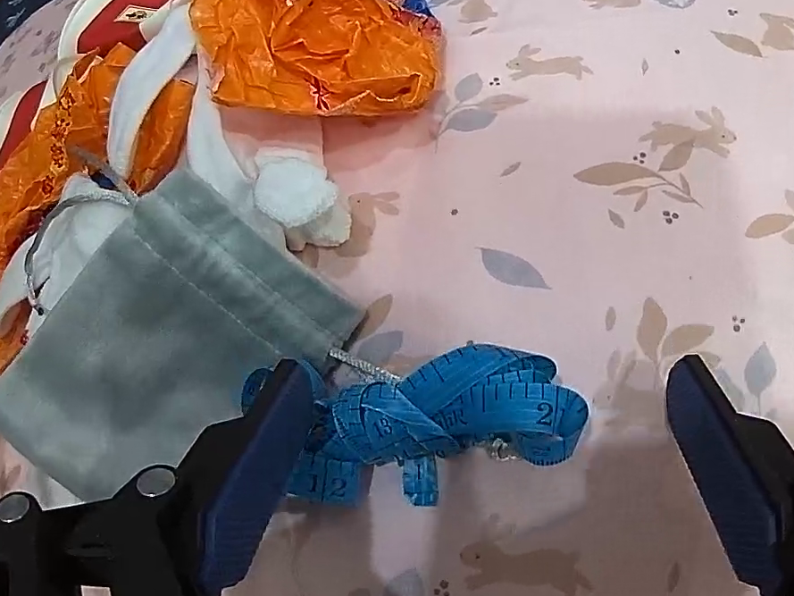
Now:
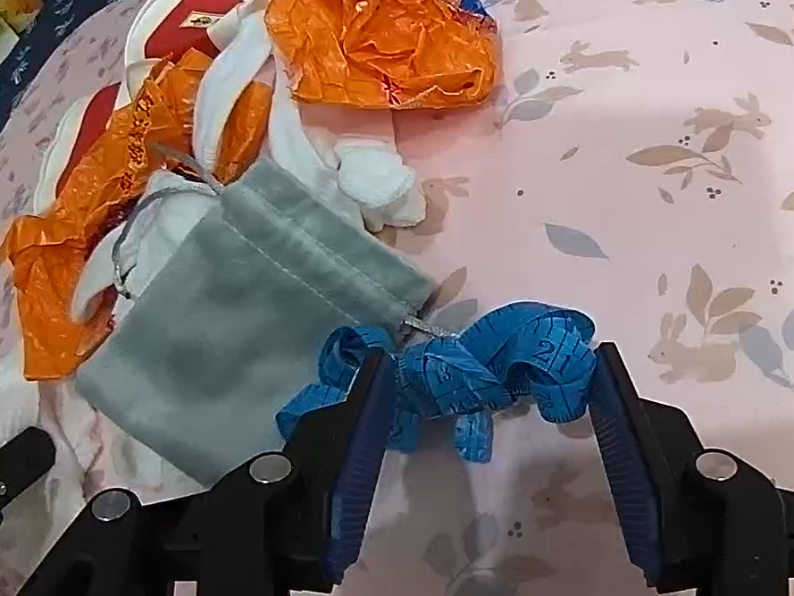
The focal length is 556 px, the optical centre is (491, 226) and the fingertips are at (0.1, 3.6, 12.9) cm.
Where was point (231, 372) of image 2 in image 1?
[144, 401]
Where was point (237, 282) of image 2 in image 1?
[150, 304]
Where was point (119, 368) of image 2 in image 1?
[26, 394]
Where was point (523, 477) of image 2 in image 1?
[452, 533]
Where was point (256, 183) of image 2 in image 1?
[173, 194]
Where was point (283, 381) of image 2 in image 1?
[198, 414]
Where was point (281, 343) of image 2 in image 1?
[197, 372]
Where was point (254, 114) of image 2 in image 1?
[172, 116]
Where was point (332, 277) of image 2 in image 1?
[252, 302]
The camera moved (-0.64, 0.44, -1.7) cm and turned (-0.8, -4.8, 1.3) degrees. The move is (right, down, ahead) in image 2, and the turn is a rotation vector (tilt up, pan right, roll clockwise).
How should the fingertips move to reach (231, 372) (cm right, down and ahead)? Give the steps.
In image 1: (144, 401)
Lens distortion: too large to triangulate
Depth ≈ 14.3 cm
Right of the camera ≈ -7.4 cm
Down from the camera ≈ 4.2 cm
Offset = (right, down, depth) − fingertips = (-7.4, 4.2, 14.3) − (0.1, 3.6, 12.9) = (-7.5, 0.6, 1.4) cm
Is that point where the fingertips would close? no
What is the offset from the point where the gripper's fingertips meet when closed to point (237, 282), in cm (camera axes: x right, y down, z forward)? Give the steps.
In image 1: (150, 304)
Lens distortion: too large to triangulate
Depth ≈ 14.9 cm
Right of the camera ≈ -7.4 cm
Down from the camera ≈ 1.6 cm
Offset = (right, down, depth) − fingertips = (-7.4, 1.6, 14.9) − (0.1, 3.6, 12.9) = (-7.5, -2.0, 2.0) cm
Is that point where the fingertips would close? no
